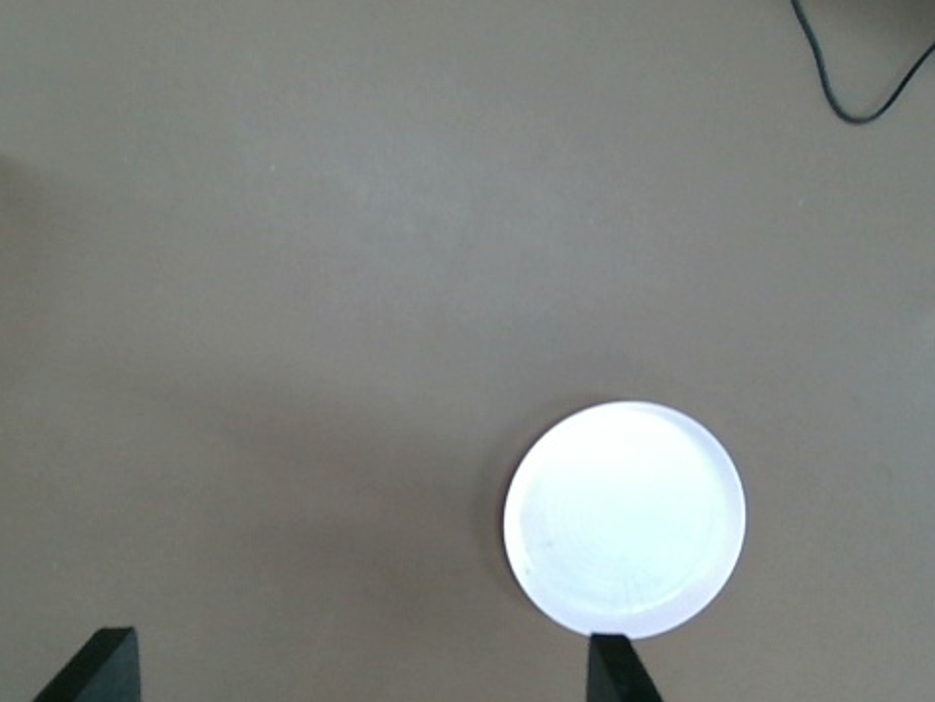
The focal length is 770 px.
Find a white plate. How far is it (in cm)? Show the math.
Position in the image: (625, 503)
Edge pixels: (505, 520), (744, 520)
Size in the image = 744 - 505 = 239 px
Actual size ≈ 18.5 cm
Depth = focal length · actual size / size in the image = 770 · 18.5 / 239 = 59.6 cm
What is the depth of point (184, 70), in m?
0.562
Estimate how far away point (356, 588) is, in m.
0.602
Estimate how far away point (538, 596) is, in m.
0.592
